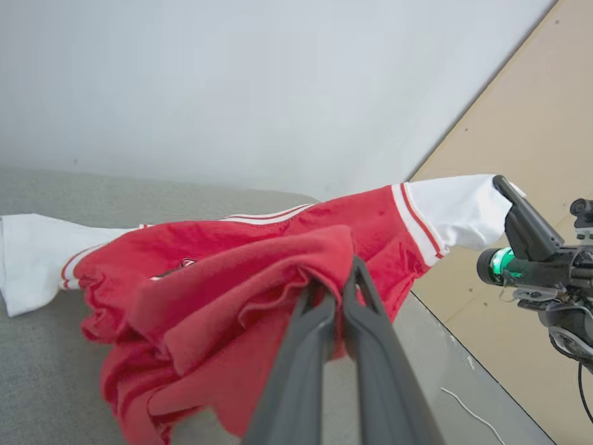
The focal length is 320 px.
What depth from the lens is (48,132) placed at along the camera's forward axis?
51.3 centimetres

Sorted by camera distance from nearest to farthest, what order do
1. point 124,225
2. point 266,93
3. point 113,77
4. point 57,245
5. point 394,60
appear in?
point 57,245 → point 124,225 → point 113,77 → point 266,93 → point 394,60

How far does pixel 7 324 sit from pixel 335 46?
0.73m

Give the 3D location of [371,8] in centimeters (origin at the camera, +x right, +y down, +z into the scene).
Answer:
(16.4, -47.6, 68.6)

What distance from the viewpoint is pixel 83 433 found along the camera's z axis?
8.58 inches

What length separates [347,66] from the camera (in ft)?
2.54

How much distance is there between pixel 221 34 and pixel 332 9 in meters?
0.24

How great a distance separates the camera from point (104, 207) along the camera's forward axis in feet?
1.27

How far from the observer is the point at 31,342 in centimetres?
24.1

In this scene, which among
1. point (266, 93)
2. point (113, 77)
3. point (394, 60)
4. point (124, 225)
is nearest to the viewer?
point (124, 225)

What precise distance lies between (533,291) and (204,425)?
1.024 feet

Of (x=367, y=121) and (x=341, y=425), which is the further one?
(x=367, y=121)

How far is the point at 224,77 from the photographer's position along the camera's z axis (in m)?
0.62

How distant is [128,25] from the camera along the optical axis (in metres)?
0.47

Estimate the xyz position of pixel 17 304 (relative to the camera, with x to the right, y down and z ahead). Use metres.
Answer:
(-0.205, 0.061, 0.250)

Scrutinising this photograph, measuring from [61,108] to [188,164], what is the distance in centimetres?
24.9

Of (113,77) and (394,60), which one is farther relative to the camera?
(394,60)

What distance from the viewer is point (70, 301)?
0.28 m

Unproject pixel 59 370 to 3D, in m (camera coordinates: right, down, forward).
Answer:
(-0.166, 0.104, 0.236)

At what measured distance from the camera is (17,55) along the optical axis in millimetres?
427

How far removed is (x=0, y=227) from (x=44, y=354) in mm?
128

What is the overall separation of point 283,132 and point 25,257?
619mm

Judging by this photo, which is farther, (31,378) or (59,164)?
(59,164)
